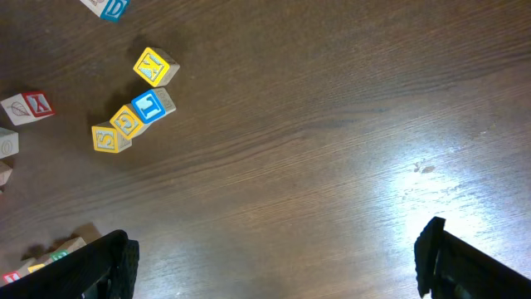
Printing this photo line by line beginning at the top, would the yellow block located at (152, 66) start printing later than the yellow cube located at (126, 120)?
no

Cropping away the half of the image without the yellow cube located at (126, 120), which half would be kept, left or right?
left

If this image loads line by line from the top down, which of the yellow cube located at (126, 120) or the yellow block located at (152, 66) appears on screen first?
the yellow block

